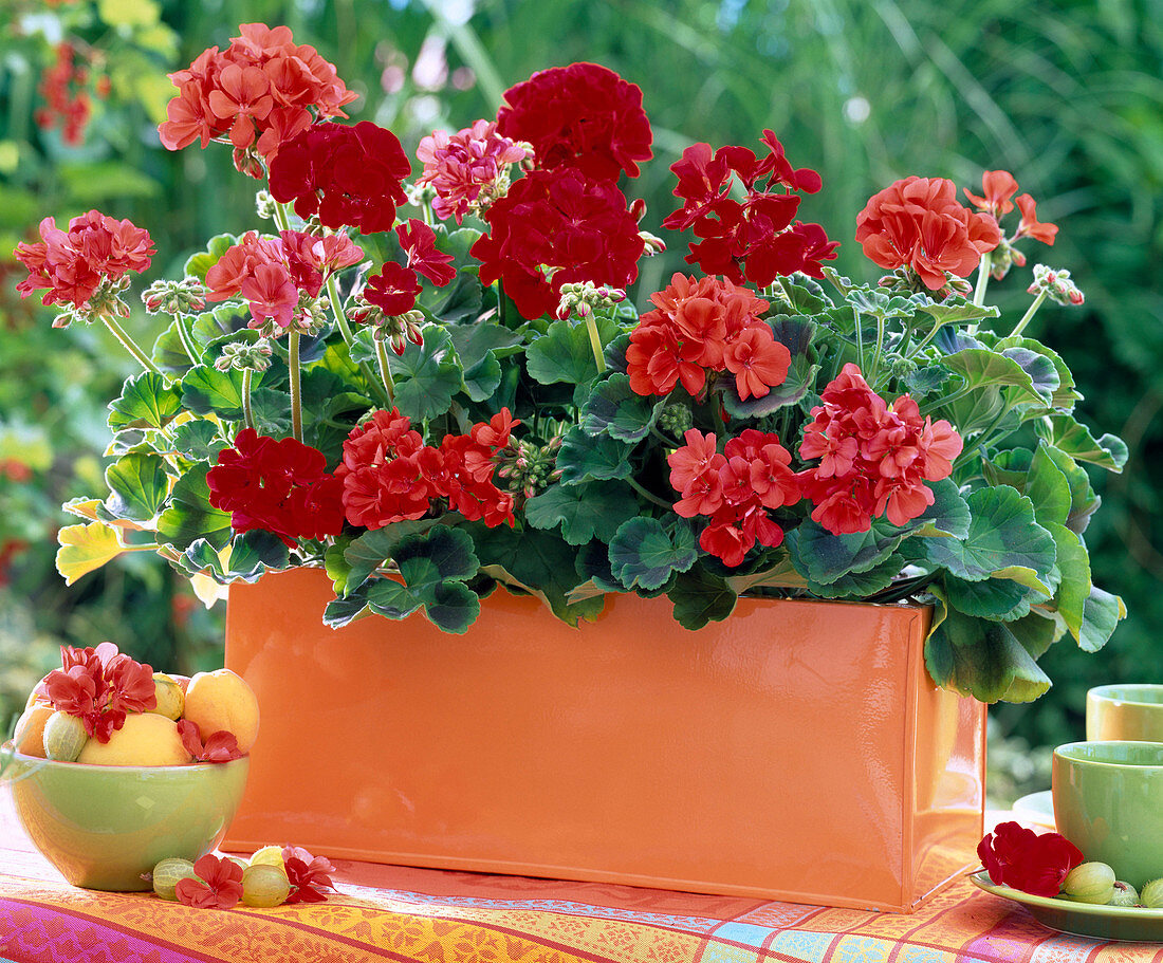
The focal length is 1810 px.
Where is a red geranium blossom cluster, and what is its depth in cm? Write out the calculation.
Pixel: (254, 95)
Edges: (159, 128), (335, 72)
Size in pixels = √((335 − 159)² + (128 − 72)²) = 185 px
Real size ≈ 11.9 cm
Depth = focal length × real size ÷ size in pixels = 1810 × 11.9 ÷ 185 = 116.4 cm
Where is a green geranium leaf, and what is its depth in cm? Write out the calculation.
Pixel: (998, 541)
Edges: (926, 538), (1053, 543)
Size in pixels = √((1053 − 926)² + (543 − 538)²) = 127 px
Real size ≈ 8.2 cm
Depth = focal length × real size ÷ size in pixels = 1810 × 8.2 ÷ 127 = 116.9 cm
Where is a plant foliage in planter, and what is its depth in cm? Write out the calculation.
Pixel: (578, 407)
Edges: (24, 285), (1115, 464)
Size in pixels = √((1115 − 24)² + (464 − 285)²) = 1106 px
Real size ≈ 72.3 cm
Depth = focal length × real size ÷ size in pixels = 1810 × 72.3 ÷ 1106 = 118.3 cm
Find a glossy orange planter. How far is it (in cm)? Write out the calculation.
Pixel: (614, 743)
Edges: (265, 715), (980, 773)
Size in pixels = √((980 − 265)² + (773 − 715)²) = 717 px
Real size ≈ 48.3 cm
Depth = focal length × real size ÷ size in pixels = 1810 × 48.3 ÷ 717 = 121.9 cm
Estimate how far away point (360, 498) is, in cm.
115.6
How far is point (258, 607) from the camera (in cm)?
128.2
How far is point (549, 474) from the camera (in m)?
1.217
